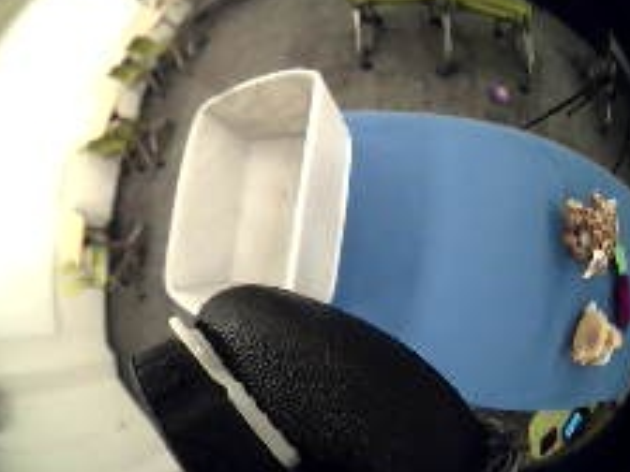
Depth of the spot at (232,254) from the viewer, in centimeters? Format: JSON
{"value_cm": 41.4}

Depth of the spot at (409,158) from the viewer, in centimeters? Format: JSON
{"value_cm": 34.7}

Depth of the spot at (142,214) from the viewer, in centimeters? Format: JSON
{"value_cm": 154.4}

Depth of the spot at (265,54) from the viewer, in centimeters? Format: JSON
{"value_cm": 129.1}

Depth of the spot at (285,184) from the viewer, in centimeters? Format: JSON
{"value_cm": 39.3}

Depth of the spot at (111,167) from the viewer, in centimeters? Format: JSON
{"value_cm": 150.8}

